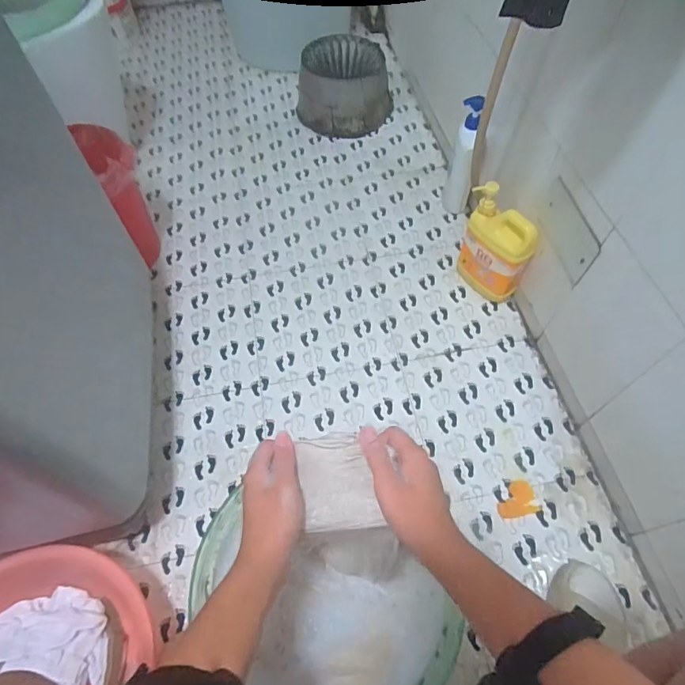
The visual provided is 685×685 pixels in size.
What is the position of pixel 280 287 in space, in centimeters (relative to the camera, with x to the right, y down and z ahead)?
(-14.7, -13.0, 107.4)

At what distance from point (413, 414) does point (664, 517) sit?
17.04 inches

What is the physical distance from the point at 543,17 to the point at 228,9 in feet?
4.37

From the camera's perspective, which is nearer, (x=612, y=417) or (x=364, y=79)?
(x=612, y=417)

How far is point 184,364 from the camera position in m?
0.98

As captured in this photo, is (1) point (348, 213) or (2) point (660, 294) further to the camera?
(1) point (348, 213)

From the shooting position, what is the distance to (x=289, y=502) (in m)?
0.42

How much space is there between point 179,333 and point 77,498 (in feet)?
1.37

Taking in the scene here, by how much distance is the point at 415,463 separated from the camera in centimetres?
43.9

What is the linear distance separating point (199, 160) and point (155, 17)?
0.85 m

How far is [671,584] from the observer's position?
0.72 m

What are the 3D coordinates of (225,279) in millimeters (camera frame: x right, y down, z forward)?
(-283, -152, 1096)

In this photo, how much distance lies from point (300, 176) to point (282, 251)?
28.1 cm

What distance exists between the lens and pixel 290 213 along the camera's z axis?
1.20 metres

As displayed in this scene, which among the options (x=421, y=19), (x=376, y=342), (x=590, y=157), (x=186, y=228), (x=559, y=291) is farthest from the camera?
(x=421, y=19)

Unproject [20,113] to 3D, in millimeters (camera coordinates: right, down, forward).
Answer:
(-413, -294, 584)

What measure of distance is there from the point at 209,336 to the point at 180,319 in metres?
0.09

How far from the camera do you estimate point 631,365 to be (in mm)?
719

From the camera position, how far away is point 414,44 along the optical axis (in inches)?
55.37

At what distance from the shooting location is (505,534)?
795mm

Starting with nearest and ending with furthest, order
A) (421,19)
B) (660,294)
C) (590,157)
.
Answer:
(660,294), (590,157), (421,19)

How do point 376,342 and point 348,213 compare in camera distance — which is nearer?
point 376,342

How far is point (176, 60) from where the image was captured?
5.204 feet
